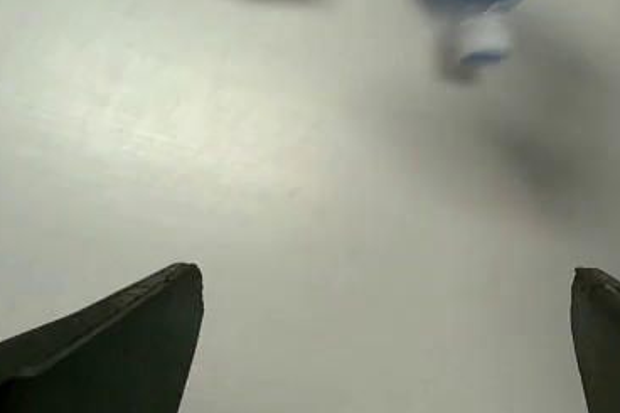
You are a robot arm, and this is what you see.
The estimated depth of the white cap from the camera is 38 cm.
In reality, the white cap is 3 cm wide.
